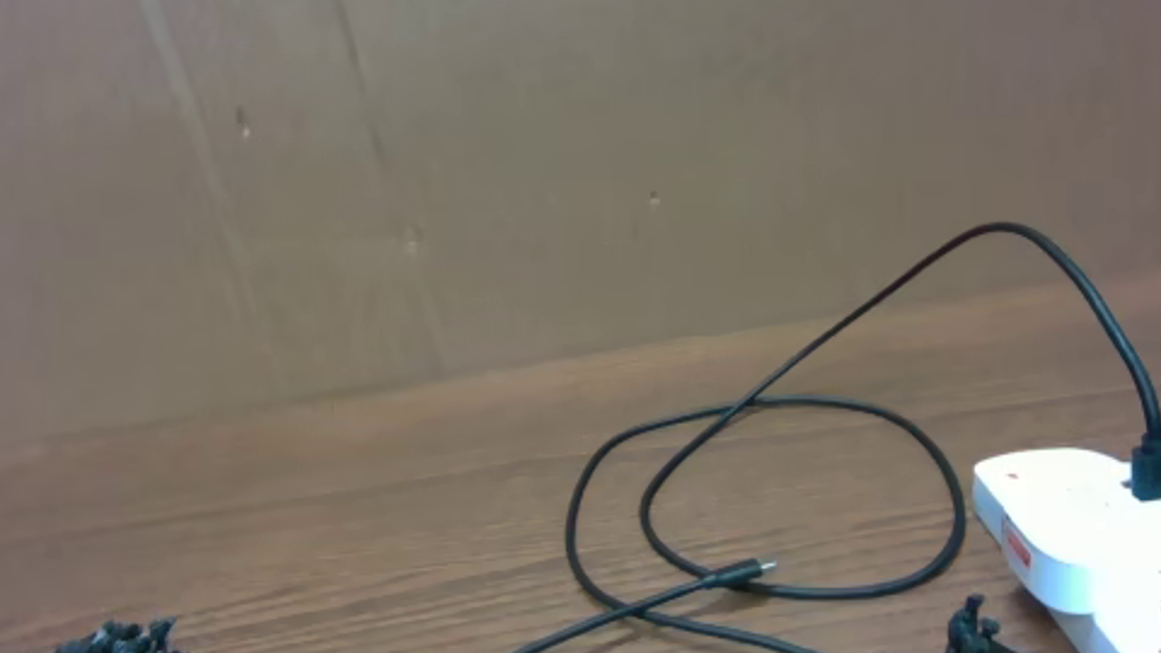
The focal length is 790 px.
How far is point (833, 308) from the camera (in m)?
0.614
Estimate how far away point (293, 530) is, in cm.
48.9
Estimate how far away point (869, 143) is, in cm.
55.9
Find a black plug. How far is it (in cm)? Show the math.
Location: (1157, 455)
Edge pixels: (1156, 436), (1156, 499)
Apparent size = 499 − 436 = 63 px
Actual size ≈ 2.3 cm
Distance from the camera = focal length × actual size ÷ apparent size = 790 × 2.3 ÷ 63 = 28.8 cm
